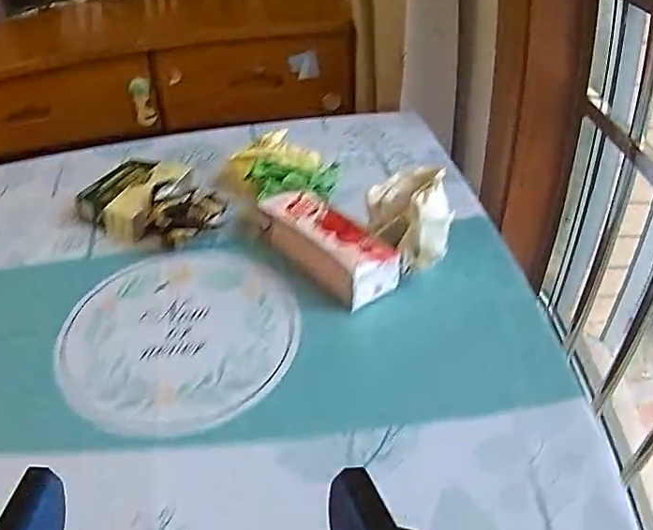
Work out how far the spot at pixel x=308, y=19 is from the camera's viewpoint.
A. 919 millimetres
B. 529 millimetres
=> A
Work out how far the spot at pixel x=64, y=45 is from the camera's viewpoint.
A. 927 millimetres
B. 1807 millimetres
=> A
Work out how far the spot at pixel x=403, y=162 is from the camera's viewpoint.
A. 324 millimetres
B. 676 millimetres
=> B
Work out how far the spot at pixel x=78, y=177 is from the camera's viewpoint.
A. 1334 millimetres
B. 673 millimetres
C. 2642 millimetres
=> B
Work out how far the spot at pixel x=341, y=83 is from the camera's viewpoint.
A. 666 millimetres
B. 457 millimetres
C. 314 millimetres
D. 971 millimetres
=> D
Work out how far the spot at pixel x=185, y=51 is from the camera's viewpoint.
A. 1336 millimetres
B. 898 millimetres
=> B
